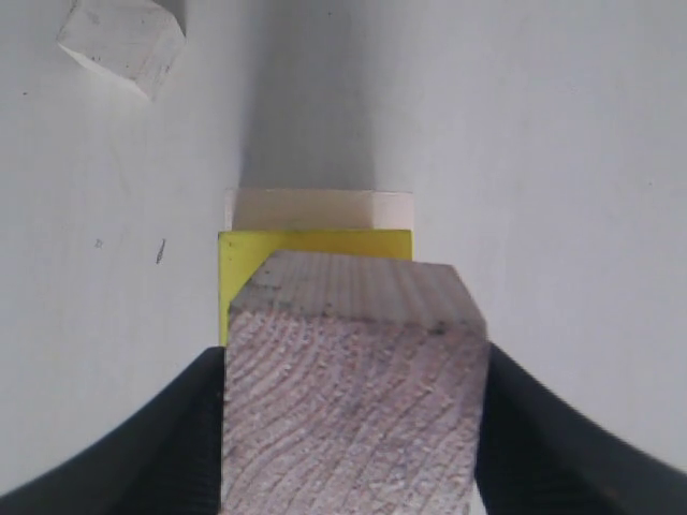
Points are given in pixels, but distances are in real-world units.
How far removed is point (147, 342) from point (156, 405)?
0.220 m

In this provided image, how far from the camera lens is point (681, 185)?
33.7cm

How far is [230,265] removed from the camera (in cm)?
15.7

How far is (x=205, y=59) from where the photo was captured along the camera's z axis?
29.5 centimetres

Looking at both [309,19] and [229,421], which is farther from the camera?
[309,19]

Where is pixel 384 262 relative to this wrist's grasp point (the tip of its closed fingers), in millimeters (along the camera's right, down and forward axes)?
(10, -27, 25)

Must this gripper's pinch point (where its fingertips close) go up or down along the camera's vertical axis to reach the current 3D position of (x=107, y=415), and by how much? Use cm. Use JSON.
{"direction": "down", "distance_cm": 6.3}

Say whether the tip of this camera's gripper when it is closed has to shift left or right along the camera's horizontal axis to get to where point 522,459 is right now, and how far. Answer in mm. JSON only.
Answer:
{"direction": "right", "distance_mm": 28}

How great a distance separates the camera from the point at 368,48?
30.8 cm

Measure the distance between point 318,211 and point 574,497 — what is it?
0.162 metres

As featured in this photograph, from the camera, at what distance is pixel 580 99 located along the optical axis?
0.326 metres

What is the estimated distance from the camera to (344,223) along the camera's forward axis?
0.727ft

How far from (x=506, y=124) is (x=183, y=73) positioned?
0.621ft

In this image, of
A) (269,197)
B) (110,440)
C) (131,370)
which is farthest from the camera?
(131,370)

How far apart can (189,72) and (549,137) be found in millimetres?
214

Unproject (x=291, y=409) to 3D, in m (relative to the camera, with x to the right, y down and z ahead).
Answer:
(-0.010, 0.034, 0.105)

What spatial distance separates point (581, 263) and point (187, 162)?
0.242m

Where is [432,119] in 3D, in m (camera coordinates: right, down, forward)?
(0.053, -0.069, 0.312)

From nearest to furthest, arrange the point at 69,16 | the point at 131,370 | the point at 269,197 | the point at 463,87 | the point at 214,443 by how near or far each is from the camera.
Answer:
the point at 214,443
the point at 269,197
the point at 69,16
the point at 131,370
the point at 463,87

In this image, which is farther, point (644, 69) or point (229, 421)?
point (644, 69)

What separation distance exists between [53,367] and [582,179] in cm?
32.2

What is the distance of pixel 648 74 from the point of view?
0.334 meters

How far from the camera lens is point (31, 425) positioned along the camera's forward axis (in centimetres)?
28.3

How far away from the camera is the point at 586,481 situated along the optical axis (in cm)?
6.9

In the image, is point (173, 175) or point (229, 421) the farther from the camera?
point (173, 175)

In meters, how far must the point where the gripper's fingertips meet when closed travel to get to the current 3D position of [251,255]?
0.054

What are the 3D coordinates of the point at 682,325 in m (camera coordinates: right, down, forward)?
(0.215, 0.056, 0.337)
